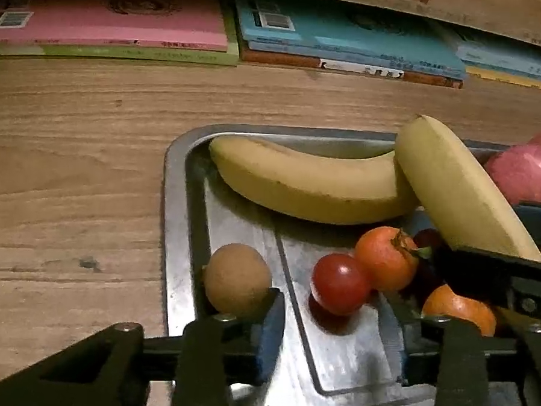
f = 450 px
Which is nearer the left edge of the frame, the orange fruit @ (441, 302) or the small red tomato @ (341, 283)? the small red tomato
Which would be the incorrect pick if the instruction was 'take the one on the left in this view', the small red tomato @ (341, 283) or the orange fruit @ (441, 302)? the orange fruit
